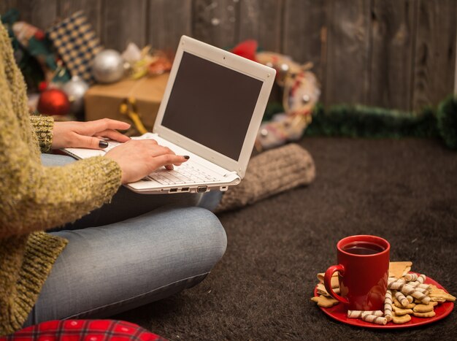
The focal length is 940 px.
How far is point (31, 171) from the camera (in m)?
1.266
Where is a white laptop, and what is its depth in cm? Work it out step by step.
Position in the image: (204, 119)
Endpoints: (160, 192), (242, 58)
Size in pixels = √((242 - 160)² + (192 - 58)²) = 157 px
Real size ≈ 27.3 cm
Distance from the camera = focal length × real size / size in pixels = 940 × 27.3 / 157 = 163.5 cm
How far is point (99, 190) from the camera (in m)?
1.352
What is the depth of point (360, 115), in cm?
263.0
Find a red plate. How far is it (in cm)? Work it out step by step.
Position in the image: (413, 323)
Endpoints: (323, 311), (452, 308)
Size in pixels = √((452 - 323)² + (311 - 308)²) = 129 px
Real size ≈ 20.9 cm
Distance from the camera = focal length × real size / size in pixels = 940 × 20.9 / 129 = 152.3 cm
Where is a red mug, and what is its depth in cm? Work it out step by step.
Position in the image: (361, 272)
Endpoints: (357, 309), (365, 235)
Size in pixels = √((365 - 357)² + (309 - 235)²) = 74 px
Real size ≈ 11.8 cm
Distance from the camera = focal length × real size / size in pixels = 940 × 11.8 / 74 = 149.9 cm
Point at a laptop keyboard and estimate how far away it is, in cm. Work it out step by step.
Position in the image: (173, 174)
Endpoints: (103, 150), (215, 180)
Size in pixels = √((215 - 103)² + (180 - 150)²) = 116 px
Real size ≈ 19.0 cm
Distance from the camera = focal length × real size / size in pixels = 940 × 19.0 / 116 = 154.0 cm
